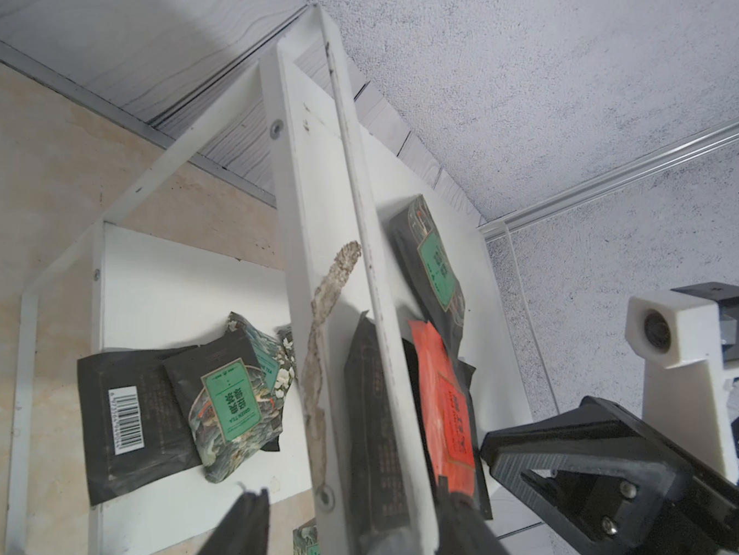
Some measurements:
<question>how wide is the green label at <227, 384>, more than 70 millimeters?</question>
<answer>No.</answer>
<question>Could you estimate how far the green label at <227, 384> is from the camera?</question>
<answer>275 millimeters.</answer>
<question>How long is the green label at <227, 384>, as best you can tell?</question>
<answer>49 millimeters.</answer>
